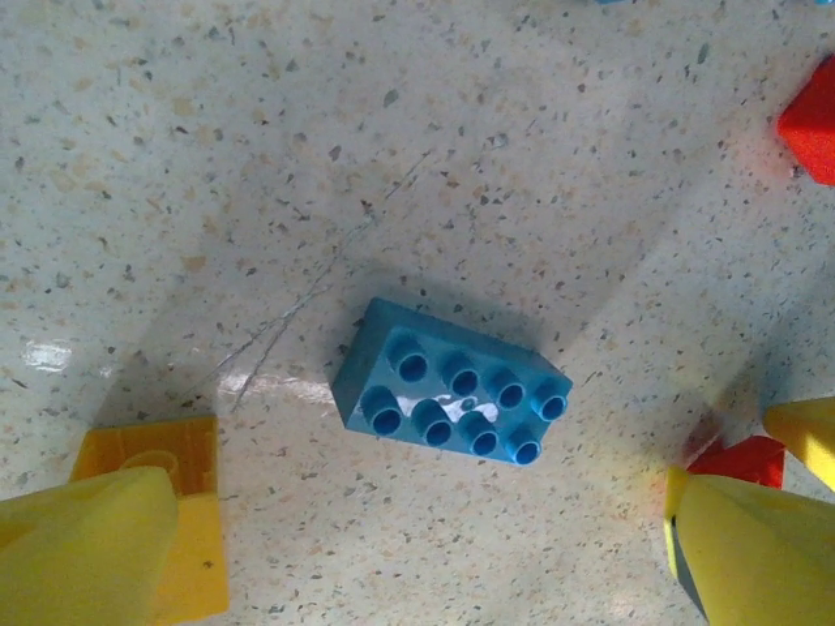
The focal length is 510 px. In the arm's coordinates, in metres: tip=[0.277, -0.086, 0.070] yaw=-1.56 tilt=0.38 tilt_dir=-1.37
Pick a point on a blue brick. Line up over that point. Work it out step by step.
Blue brick: at (424, 381)
Going straight down, the gripper lands at: (365, 387)
Error right in the picture ≈ 0.015 m
Error up in the picture ≈ -0.001 m
Picture right, in the arm's axes = (cos(yaw), sin(yaw)) = (cos(-1.56), sin(-1.56)) = (0.011, -1.000)
Picture up, in the arm's axes = (-sin(yaw), cos(yaw)) = (1.000, 0.011)
Move = error right × picture right + error up × picture up = 0.015 × (0.011, -1.000) + (-0.001) × (1.000, 0.011) = (-0.001, -0.015) m
New position = tip + move = (0.277, -0.086) + (-0.001, -0.015) = (0.276, -0.101) m
Distance to move = √((-0.001)² + (-0.015)²) = 0.015 m
Lined up before the move (within 0.02 m)? 0.015 < 0.02, so yes
